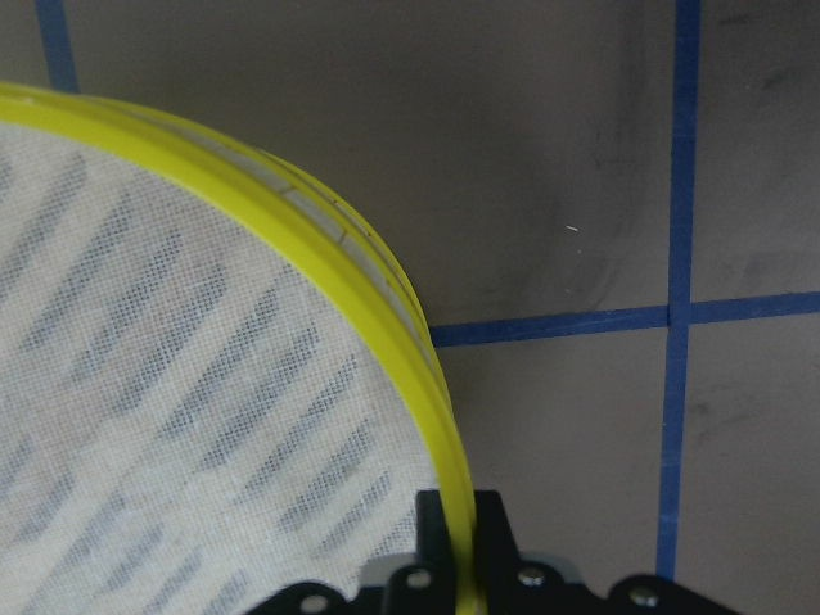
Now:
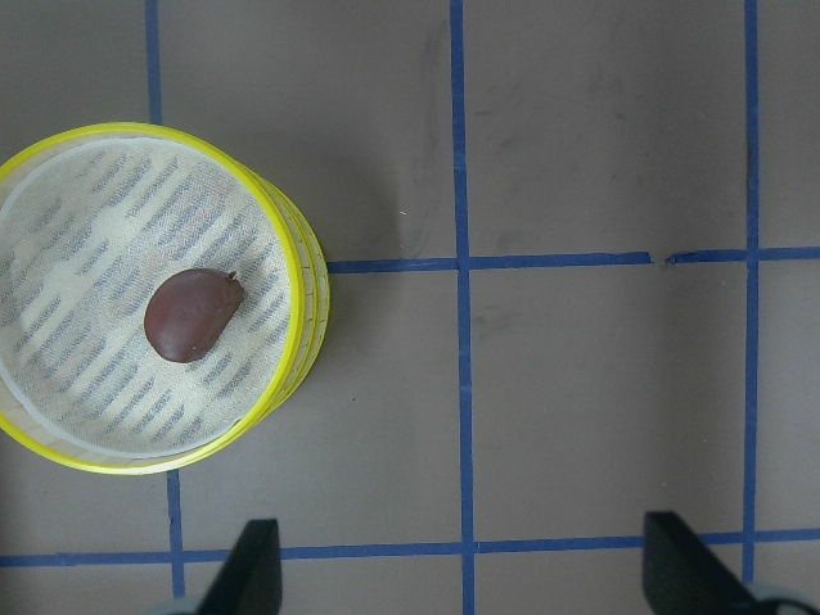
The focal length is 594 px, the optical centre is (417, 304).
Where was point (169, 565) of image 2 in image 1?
out of view
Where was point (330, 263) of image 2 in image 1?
[438, 329]
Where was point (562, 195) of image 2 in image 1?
out of view
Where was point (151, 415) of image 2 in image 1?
out of view
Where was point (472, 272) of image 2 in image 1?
[693, 329]
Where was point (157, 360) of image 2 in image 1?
out of view
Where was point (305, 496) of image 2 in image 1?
out of view
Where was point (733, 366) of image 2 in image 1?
out of view
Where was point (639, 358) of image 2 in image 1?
out of view
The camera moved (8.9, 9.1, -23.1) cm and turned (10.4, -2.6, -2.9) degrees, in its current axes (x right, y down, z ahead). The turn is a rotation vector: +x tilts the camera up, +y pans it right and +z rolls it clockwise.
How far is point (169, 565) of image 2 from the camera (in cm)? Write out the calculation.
Match in image 1: out of view, so can't triangulate
Estimated depth ≈ 50.1 cm
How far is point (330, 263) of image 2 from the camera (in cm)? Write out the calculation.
Match in image 1: (438, 329)
Lens distortion: small
Corrected for the turn = (438, 329) rotated by (-10.4, 2.6, 2.9) degrees = (462, 441)
Parallax in y = 441 − 263 = 178 px
Pixels from centre = 441 − 304 = 137 px
Depth = (focal length × move down − pixels from centre × move ahead) / parallax = (594 × 9.1 − 137 × (-23.1)) / 178 = (5405.4 − (-3164.7)) / 178 = 8570.1 / 178 = 48.1 cm
